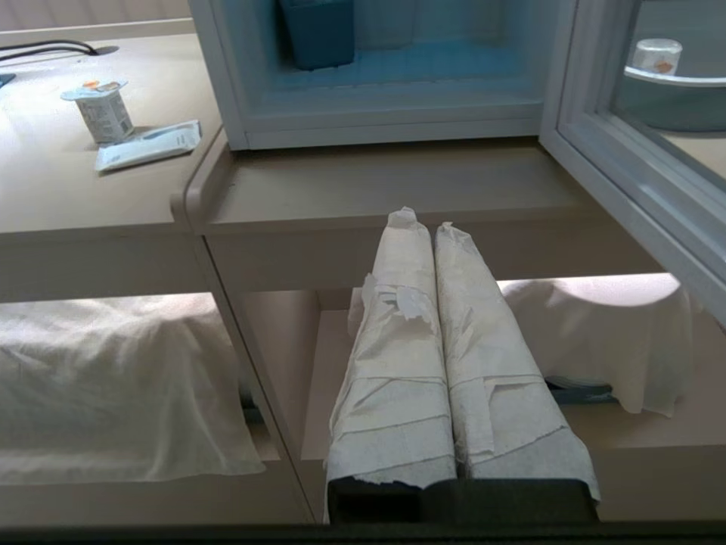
Of the point at (x=645, y=262) and the point at (x=705, y=269), the shallower in depth is the point at (x=705, y=269).
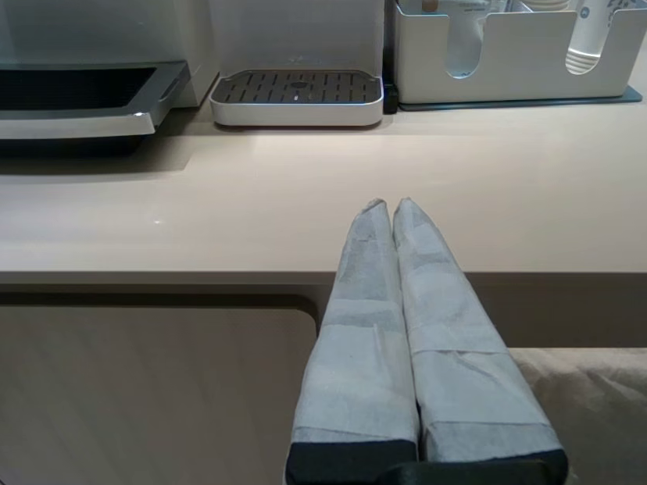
Of the point at (x=624, y=440) and the point at (x=522, y=0), the shallower in depth is the point at (x=522, y=0).
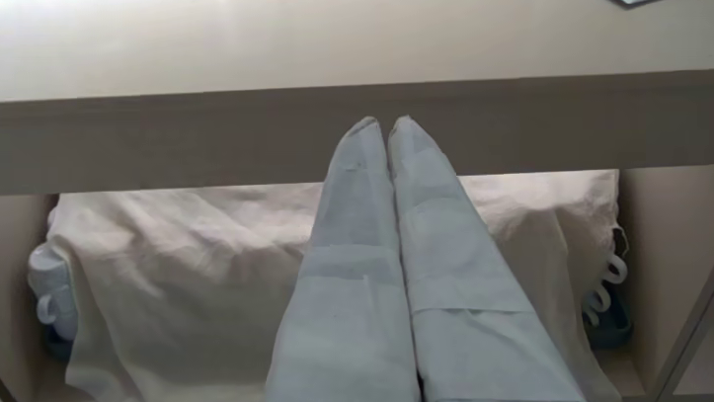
Of the point at (x=576, y=130) and the point at (x=589, y=306), the shallower in depth is the point at (x=576, y=130).
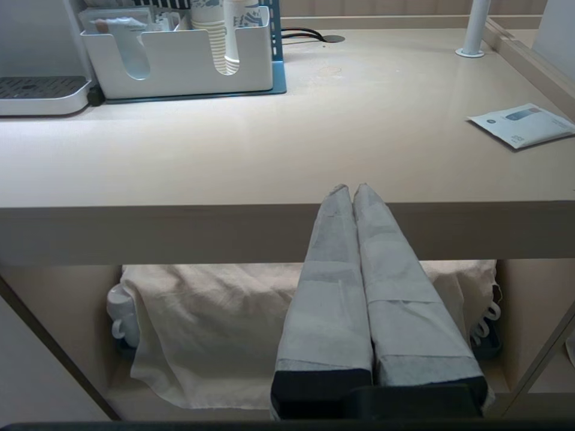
Of the point at (x=418, y=105) and the point at (x=102, y=160), the shallower in depth is the point at (x=102, y=160).
